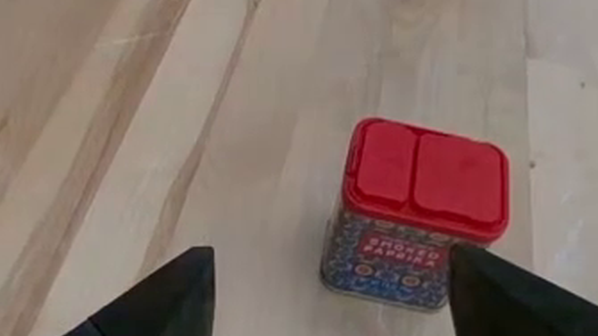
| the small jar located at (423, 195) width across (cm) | 6.2 |
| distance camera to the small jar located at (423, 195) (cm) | 22.4 |
